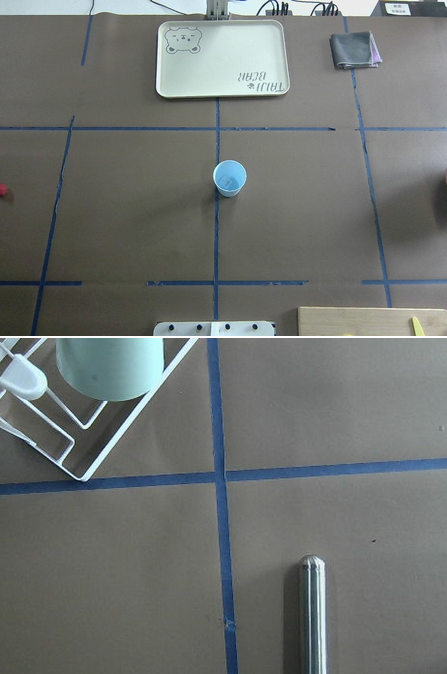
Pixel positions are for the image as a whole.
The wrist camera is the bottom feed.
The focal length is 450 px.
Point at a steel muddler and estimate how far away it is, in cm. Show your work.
Pixel: (312, 662)
Endpoints: (302, 656), (327, 656)
Size in the image = 327 - 302 = 25 px
True size ≈ 2.1 cm
Depth = focal length × true size / size in the image = 450 × 2.1 / 25 = 37.8 cm
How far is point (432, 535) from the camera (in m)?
0.411
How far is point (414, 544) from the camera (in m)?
0.410
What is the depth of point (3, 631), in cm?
39.9
